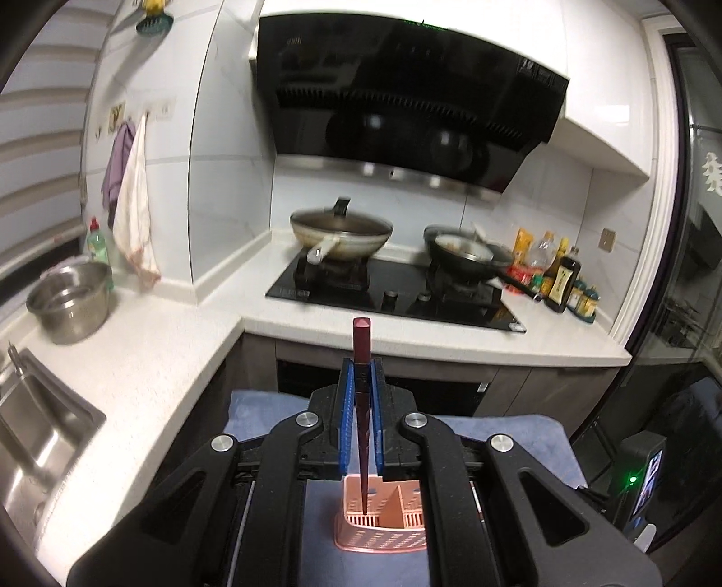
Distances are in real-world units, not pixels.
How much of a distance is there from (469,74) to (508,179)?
468 millimetres

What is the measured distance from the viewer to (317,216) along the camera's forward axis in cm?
80.8

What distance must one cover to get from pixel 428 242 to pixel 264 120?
702 millimetres

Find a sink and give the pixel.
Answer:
[41, 420]

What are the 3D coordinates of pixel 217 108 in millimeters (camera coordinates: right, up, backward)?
(-351, 450, -499)

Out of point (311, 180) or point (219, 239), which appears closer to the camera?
point (219, 239)

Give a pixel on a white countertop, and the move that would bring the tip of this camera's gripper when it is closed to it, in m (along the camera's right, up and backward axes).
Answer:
(149, 361), offset (-0.407, -0.097, -0.276)

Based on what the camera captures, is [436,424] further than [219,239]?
No

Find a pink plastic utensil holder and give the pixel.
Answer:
(384,515)

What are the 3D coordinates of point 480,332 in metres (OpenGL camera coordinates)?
(0.323, -0.106, -0.704)

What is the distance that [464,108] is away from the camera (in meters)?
0.618

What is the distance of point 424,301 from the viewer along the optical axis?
0.759 meters

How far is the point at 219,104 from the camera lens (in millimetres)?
499

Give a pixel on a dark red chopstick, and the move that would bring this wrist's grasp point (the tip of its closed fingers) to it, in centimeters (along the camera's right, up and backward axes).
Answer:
[362, 389], offset (0.1, -0.7, 1.4)

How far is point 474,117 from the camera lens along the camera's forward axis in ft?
2.211

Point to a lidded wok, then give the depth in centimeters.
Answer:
[341, 233], 74.0 centimeters

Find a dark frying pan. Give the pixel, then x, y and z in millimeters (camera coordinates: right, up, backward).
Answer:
[465,255], at (299, 108, -758)

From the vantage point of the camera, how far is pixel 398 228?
3.629ft

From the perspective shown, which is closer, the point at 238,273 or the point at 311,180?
the point at 238,273

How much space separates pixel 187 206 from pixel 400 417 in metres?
0.638

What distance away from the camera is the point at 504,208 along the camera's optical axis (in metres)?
1.041

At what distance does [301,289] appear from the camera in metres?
0.765

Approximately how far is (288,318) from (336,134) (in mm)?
639
